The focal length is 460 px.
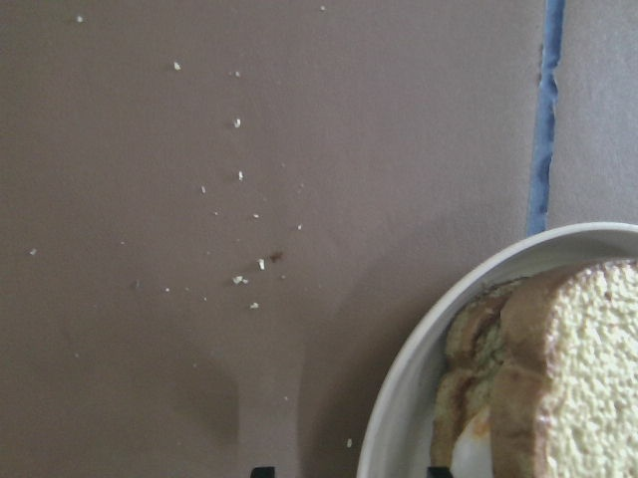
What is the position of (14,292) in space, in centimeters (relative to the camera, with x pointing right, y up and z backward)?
(-9.9, -1.6, -14.9)

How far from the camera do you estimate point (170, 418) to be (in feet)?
0.53

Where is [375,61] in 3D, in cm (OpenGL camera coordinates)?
(2.1, 6.9, -17.7)

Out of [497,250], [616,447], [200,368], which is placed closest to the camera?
[616,447]

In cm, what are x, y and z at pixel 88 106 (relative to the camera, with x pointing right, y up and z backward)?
(-7.7, 4.5, -15.4)

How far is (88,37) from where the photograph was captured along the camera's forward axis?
15.4 centimetres

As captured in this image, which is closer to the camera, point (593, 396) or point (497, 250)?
point (593, 396)

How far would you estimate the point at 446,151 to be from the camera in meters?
0.18

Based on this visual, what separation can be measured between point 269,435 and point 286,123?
4.48 inches

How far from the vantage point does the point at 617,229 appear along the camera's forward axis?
0.17 meters

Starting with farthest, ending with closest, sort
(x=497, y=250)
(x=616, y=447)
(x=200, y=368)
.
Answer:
(x=497, y=250) > (x=200, y=368) > (x=616, y=447)

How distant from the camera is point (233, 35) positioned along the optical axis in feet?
0.54

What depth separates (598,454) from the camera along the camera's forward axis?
0.13 meters

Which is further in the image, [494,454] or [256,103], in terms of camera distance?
[256,103]

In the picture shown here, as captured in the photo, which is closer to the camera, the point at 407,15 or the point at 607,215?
the point at 407,15

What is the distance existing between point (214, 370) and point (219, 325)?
16 mm

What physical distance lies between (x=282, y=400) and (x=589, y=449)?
0.10 m

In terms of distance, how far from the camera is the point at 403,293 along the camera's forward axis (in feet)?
0.59

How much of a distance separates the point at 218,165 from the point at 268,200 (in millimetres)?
21

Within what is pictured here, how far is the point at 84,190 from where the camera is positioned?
154 mm

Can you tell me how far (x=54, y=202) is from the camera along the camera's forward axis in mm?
152

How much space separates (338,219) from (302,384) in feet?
0.21

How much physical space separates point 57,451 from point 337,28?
0.18m
